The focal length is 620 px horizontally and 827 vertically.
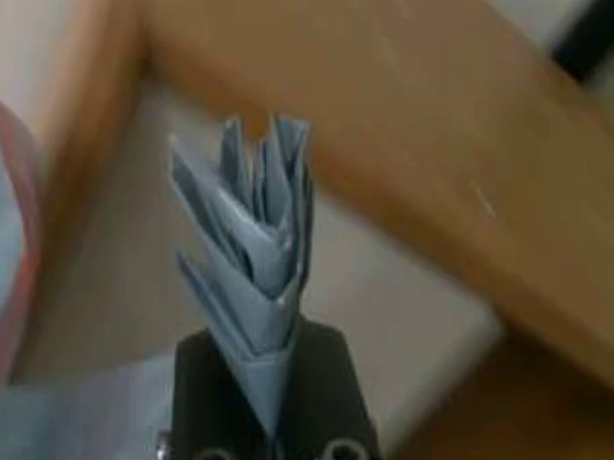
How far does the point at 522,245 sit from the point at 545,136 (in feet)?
0.489

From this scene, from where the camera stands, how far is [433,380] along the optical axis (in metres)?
0.279

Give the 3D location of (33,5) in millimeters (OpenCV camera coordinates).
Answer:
(-235, -145, 505)

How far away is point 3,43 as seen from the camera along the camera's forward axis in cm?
51.5

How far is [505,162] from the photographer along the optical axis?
31.8 cm

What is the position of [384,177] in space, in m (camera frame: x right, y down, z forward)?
(0.025, -0.013, 0.220)

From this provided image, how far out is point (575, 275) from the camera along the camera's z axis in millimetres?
289

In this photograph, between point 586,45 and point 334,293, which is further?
point 586,45

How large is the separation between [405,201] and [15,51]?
1.420ft

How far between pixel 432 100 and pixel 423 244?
0.302 feet

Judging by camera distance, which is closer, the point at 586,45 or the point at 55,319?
the point at 55,319

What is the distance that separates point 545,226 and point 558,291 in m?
0.043

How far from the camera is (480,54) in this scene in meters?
0.425

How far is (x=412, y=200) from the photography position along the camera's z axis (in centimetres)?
22.4

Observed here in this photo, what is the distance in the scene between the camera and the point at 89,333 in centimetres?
23.0

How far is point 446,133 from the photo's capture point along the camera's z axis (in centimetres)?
28.9

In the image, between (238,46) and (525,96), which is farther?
(525,96)
